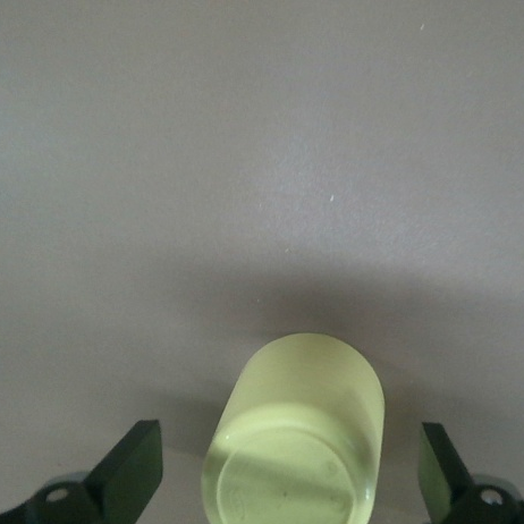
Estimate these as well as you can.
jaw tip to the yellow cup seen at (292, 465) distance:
2.8 cm
